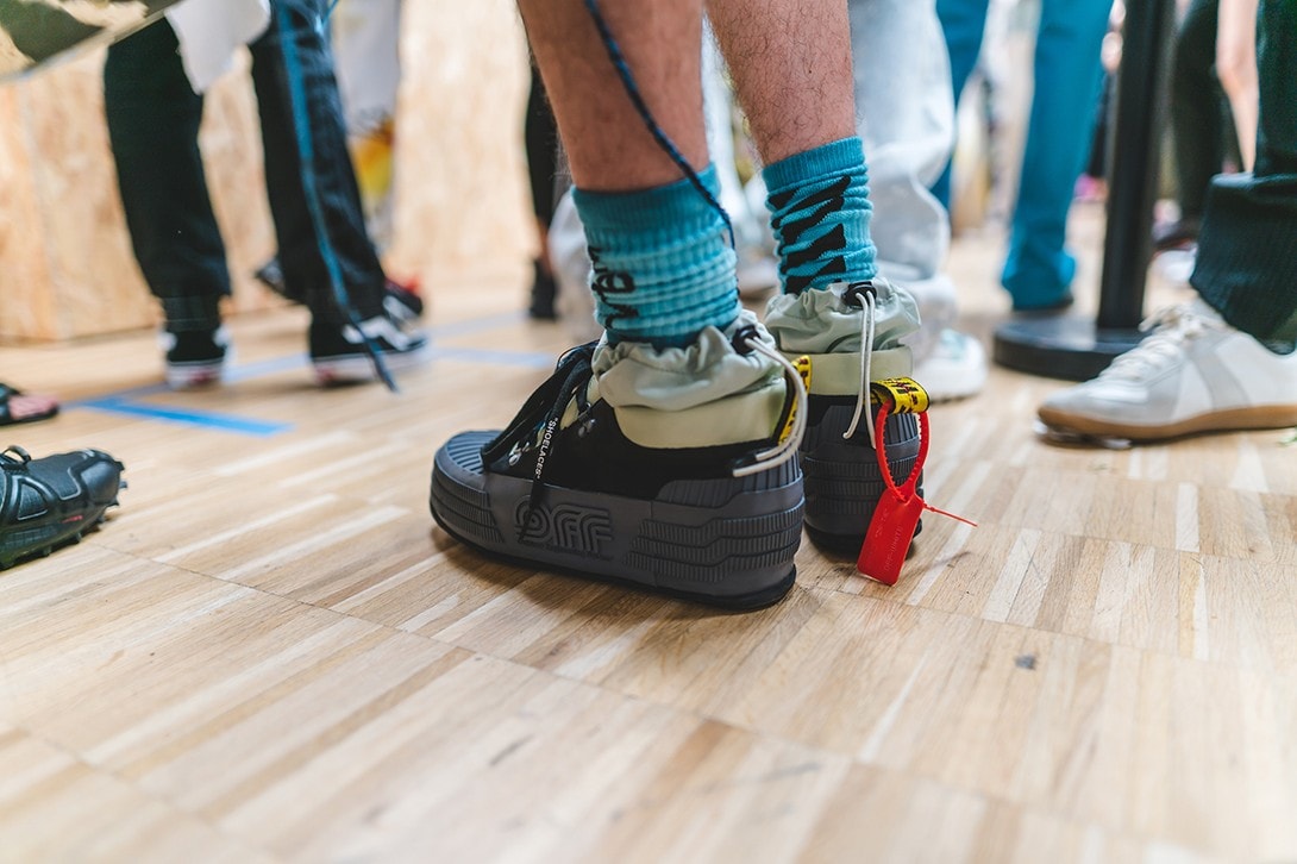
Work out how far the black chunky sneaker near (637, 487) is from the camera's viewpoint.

around 75.6 centimetres

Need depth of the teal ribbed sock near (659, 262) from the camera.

around 68.7 centimetres

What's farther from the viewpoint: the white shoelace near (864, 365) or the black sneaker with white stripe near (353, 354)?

the black sneaker with white stripe

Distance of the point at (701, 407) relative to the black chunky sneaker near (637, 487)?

around 8.5 centimetres

